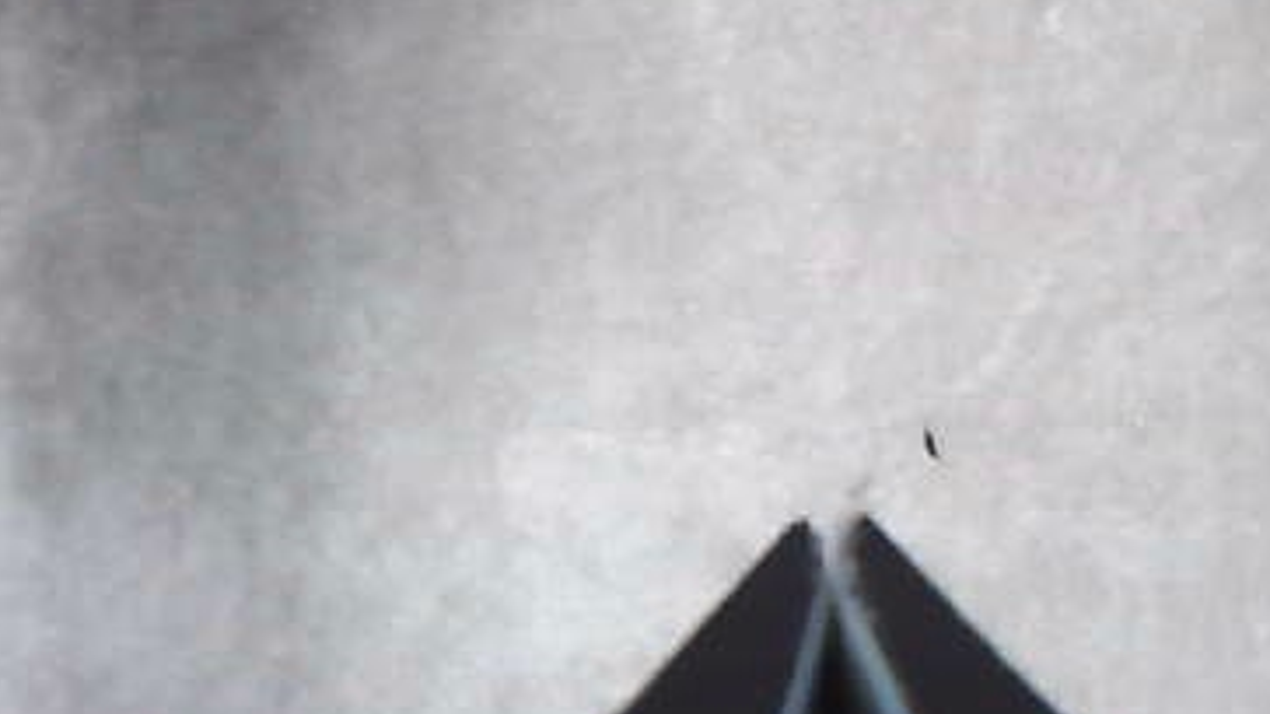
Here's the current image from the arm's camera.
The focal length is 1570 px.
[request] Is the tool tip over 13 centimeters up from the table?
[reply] Yes
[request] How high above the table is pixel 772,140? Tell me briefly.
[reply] Pixel 772,140 is 0.0 centimeters above the table.
